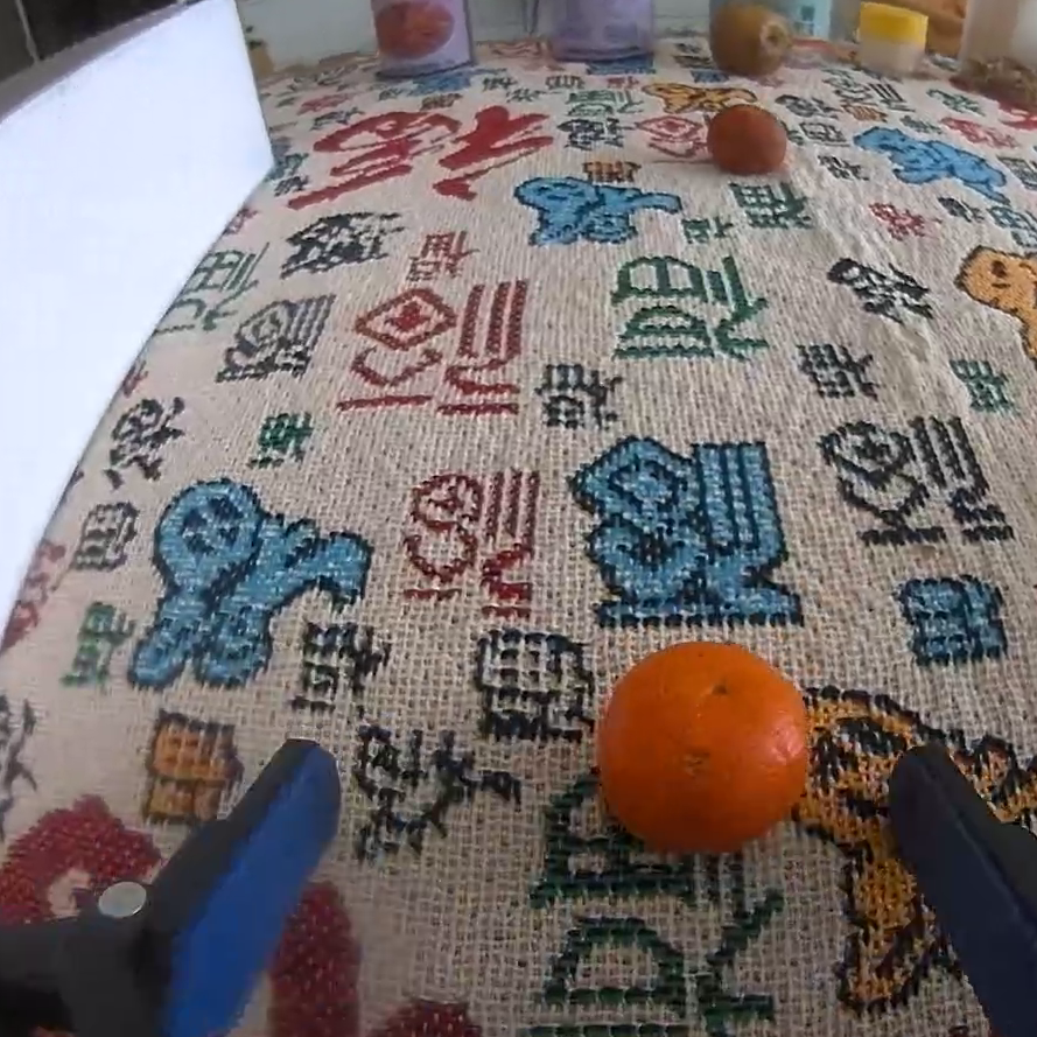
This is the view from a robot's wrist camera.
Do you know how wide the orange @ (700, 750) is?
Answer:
3.1 cm
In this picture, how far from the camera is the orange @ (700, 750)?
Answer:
9.6 cm
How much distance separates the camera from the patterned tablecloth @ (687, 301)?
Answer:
20.0 cm
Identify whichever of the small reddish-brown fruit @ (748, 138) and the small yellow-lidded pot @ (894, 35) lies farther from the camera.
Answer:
the small yellow-lidded pot
